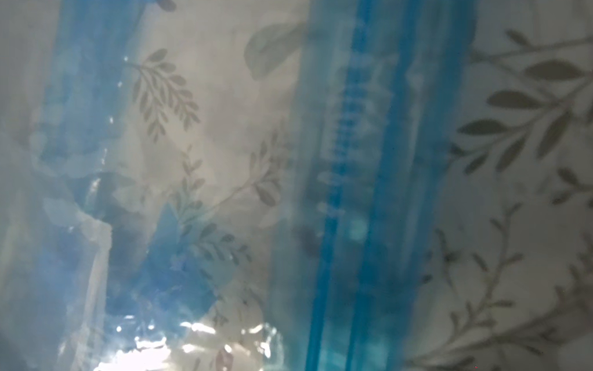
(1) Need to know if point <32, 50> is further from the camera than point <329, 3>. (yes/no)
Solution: Yes.
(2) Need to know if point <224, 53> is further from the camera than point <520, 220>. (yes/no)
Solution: Yes.
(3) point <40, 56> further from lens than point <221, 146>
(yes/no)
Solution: Yes.
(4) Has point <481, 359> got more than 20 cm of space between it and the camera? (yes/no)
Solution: No.
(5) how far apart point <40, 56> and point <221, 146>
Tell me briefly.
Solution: Straight line: 8.5 cm.
